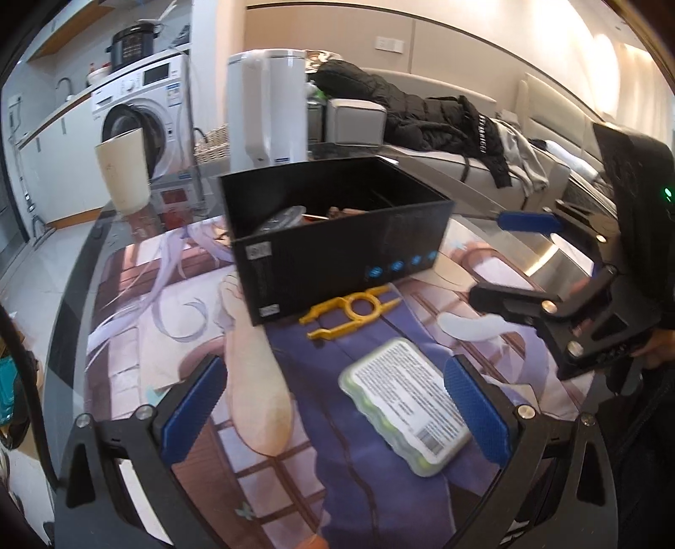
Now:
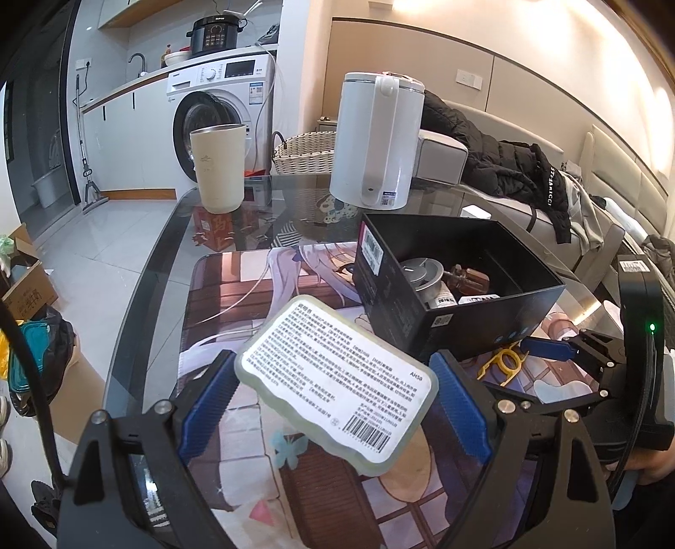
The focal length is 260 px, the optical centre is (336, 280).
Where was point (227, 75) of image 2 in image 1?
[145, 83]
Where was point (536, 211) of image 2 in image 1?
[469, 160]
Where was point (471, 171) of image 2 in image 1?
[394, 130]
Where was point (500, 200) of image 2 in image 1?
[427, 154]
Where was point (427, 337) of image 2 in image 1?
[255, 273]
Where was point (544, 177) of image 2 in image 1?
[474, 126]
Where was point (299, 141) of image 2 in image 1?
[220, 132]
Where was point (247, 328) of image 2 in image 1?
[136, 303]
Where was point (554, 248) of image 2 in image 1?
[491, 193]
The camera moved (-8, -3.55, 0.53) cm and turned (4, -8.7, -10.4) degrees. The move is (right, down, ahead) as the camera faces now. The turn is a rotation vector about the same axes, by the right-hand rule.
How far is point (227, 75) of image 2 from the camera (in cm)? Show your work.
Same point in image 1: (145, 83)
Lens distortion: too large to triangulate
Depth ≈ 82.4 cm
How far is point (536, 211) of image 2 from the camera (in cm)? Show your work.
Same point in image 1: (469, 160)
Lens distortion: too large to triangulate
Depth ≈ 88.3 cm
